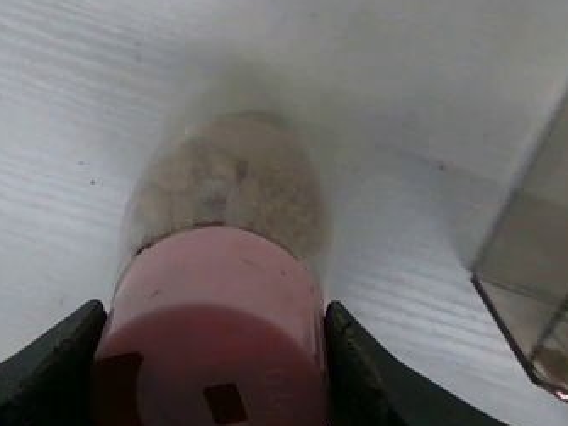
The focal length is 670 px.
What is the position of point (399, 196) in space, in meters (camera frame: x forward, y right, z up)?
(0.241, 0.041, 0.006)

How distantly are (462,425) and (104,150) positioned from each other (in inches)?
7.03

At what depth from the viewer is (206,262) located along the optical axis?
12.6cm

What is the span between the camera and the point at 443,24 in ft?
0.72

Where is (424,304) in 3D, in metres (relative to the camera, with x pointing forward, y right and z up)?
(0.258, 0.053, -0.035)

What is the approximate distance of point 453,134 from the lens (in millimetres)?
233

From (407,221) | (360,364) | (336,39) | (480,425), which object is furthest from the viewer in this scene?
(407,221)

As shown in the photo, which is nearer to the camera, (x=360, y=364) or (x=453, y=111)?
(x=360, y=364)

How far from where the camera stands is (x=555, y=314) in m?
0.26

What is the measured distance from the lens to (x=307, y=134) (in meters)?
0.23

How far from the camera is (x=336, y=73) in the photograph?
22.4 cm

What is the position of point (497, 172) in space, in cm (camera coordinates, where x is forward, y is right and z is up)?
(23.9, 7.4, 1.4)

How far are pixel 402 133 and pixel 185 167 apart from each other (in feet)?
0.25

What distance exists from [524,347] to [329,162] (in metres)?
0.11

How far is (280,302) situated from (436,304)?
148 millimetres

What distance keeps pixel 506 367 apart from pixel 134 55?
0.19 m

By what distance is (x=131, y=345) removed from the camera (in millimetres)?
116

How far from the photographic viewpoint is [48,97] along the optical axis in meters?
0.22

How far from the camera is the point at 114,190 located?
236 mm

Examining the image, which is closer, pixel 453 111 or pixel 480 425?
pixel 480 425

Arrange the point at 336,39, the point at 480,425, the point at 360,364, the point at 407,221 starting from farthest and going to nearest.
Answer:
the point at 407,221 > the point at 336,39 > the point at 360,364 > the point at 480,425

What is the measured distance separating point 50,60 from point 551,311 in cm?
20.5
